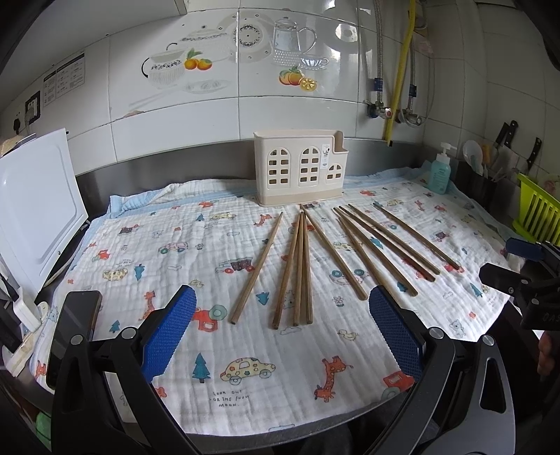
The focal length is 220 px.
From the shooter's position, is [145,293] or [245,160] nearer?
[145,293]

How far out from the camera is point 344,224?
0.37 m

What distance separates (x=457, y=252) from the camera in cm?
29.9

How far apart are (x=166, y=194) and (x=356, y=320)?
465 mm

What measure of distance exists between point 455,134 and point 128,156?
38.28 inches

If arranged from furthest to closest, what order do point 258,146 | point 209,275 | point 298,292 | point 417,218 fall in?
point 417,218
point 258,146
point 209,275
point 298,292

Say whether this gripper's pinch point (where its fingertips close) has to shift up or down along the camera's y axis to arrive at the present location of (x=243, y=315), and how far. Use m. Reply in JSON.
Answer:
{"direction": "down", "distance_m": 0.064}

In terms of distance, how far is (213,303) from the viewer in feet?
0.76

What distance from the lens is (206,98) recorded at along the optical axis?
415mm

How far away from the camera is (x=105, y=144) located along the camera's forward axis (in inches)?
14.81

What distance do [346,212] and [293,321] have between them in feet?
0.85

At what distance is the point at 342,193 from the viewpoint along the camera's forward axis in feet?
1.63

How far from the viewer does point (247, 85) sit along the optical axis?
0.42 meters

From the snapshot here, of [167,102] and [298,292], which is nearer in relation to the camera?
[298,292]

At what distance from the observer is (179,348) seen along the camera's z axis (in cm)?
17.7

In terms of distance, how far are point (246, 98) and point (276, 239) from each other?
34.9cm

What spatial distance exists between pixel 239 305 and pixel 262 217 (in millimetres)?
199

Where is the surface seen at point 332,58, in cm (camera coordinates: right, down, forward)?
(13.1, -44.1, 43.1)

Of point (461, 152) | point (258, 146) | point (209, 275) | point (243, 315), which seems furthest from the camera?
point (461, 152)

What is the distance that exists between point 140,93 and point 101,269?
0.39 meters

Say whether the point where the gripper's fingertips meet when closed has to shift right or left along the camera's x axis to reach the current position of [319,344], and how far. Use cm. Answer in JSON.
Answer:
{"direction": "right", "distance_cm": 3.7}

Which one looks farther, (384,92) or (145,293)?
(384,92)

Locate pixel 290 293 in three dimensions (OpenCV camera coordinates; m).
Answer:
(0.010, 0.080, 0.252)

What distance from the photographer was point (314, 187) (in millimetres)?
438

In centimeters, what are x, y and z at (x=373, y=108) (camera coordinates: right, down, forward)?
(26.5, -34.3, 52.1)

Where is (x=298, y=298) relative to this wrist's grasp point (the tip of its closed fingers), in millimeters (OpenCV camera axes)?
(18, 48, 108)

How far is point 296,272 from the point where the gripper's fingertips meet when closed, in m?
0.15
